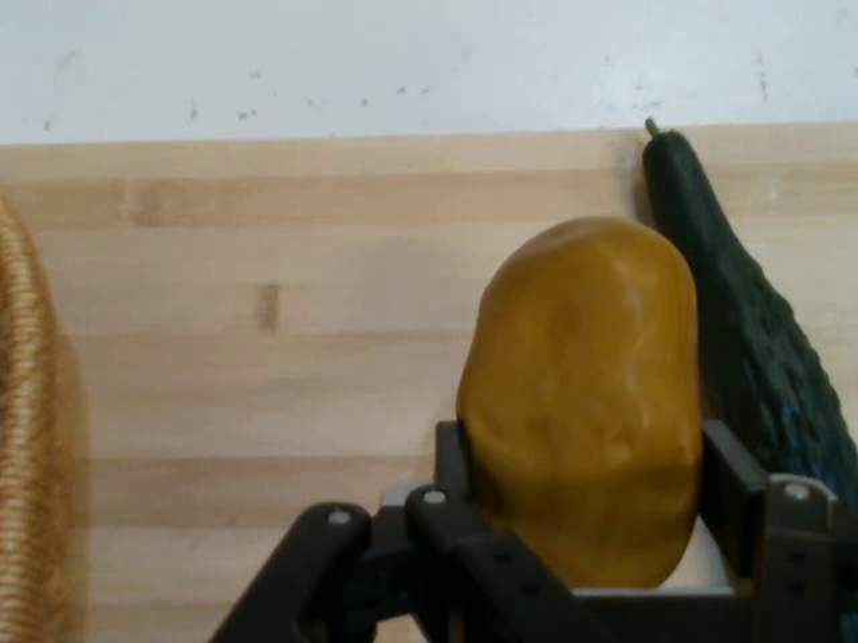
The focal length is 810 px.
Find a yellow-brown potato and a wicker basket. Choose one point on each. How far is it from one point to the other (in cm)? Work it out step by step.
Yellow-brown potato: at (579, 402), depth: about 16.0 cm
Wicker basket: at (36, 494), depth: about 21.0 cm
Difference across the image: about 13.4 cm
Depth difference = 21.0 - 16.0 = 5.0 cm
Straight-line distance = sqrt(difference across the image^2 + depth difference^2) = sqrt(13.4^2 + 5.0^2) = 14.3 cm
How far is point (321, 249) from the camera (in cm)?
32.1
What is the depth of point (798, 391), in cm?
24.8
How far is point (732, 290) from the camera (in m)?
0.272
